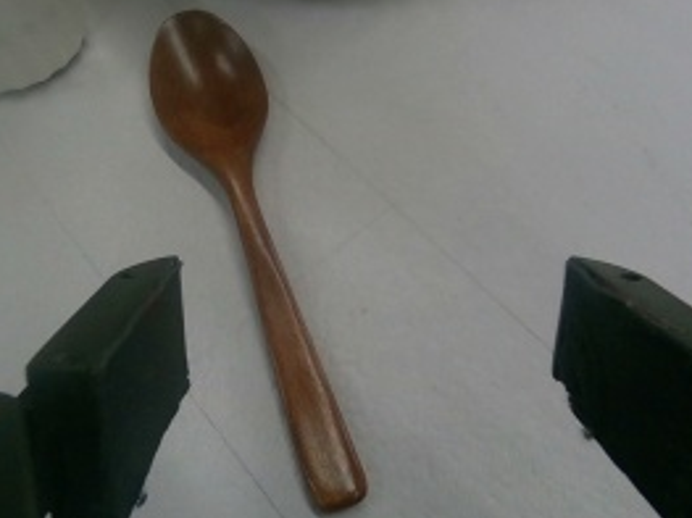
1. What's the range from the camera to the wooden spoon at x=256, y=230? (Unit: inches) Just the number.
7.3
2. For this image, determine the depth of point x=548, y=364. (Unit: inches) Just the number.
7.0
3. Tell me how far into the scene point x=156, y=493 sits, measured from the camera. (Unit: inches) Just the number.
6.1
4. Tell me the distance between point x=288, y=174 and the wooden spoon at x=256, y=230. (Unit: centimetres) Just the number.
2.8
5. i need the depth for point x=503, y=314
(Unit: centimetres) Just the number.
18.3
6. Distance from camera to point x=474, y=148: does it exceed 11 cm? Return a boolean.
True
